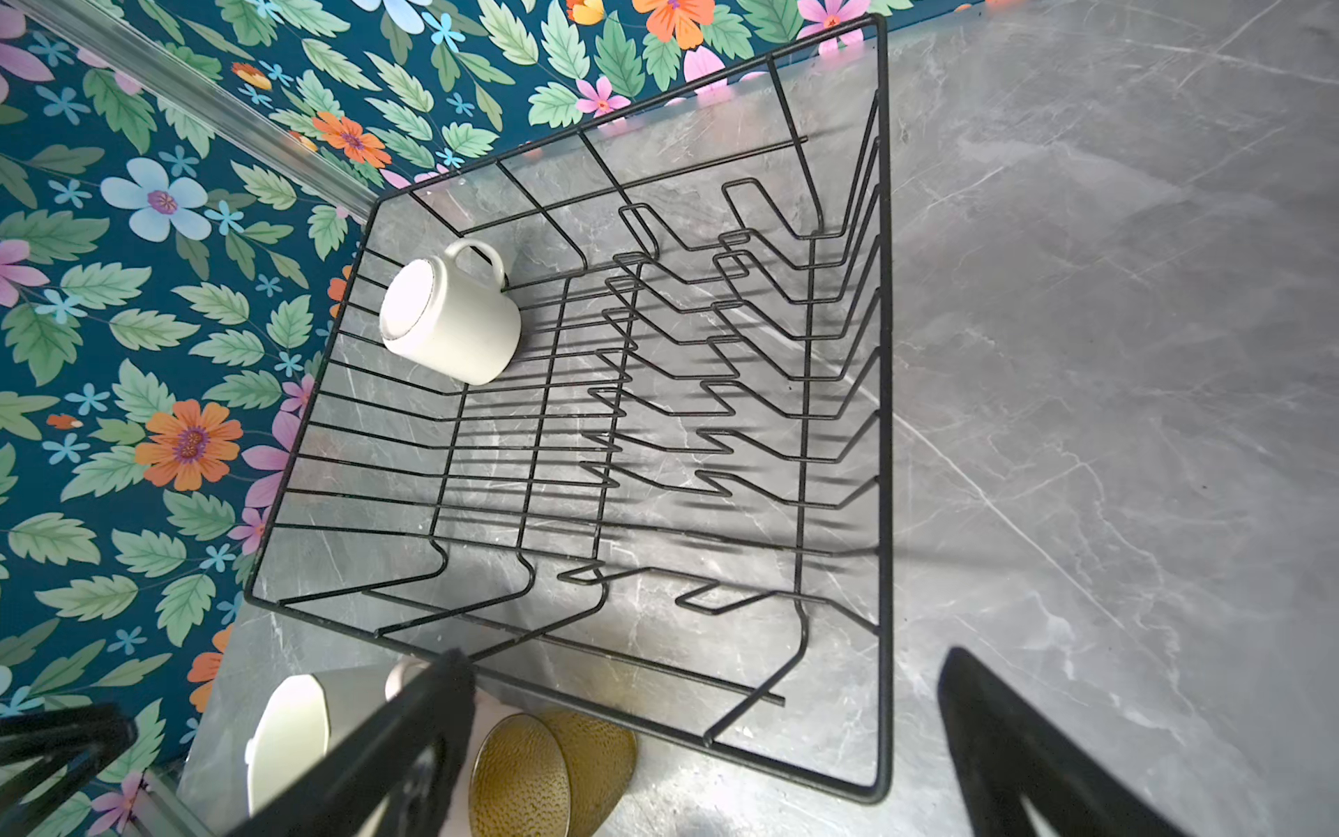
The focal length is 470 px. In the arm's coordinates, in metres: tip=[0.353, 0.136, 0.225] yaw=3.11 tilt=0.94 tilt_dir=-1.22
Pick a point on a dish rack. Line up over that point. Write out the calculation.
Dish rack: at (621, 518)
Where the gripper would land: (859, 635)
Error right in the image ≈ -0.164 m
Error up in the image ≈ 0.072 m
Image right, in the arm's axes = (cos(yaw), sin(yaw)) = (cos(3.11), sin(3.11)) = (-1.000, 0.032)
Image up, in the arm's axes = (-sin(yaw), cos(yaw)) = (-0.032, -1.000)
Move = error right * image right + error up * image up = -0.164 * (-1.000, 0.032) + 0.072 * (-0.032, -1.000) = (0.162, -0.077) m
Goal = tip + move = (0.353, 0.136) + (0.162, -0.077) = (0.515, 0.059) m
Distance to move = sqrt(0.162^2 + (-0.077)^2) = 0.179 m
Lined up already (within 0.02 m)? 0.179 >= 0.02, so no
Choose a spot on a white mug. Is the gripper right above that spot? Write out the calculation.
White mug: at (448, 318)
Where the gripper would land: (859, 635)
Error right in the image ≈ -0.273 m
Error up in the image ≈ 0.210 m
Image right, in the arm's axes = (cos(yaw), sin(yaw)) = (cos(3.11), sin(3.11)) = (-1.000, 0.032)
Image up, in the arm's axes = (-sin(yaw), cos(yaw)) = (-0.032, -1.000)
Move = error right * image right + error up * image up = -0.273 * (-1.000, 0.032) + 0.210 * (-0.032, -1.000) = (0.266, -0.219) m
Goal = tip + move = (0.353, 0.136) + (0.266, -0.219) = (0.619, -0.083) m
Distance to move = sqrt(0.266^2 + (-0.219)^2) = 0.345 m
Lined up (within 0.02 m)? 0.345 >= 0.02, so no
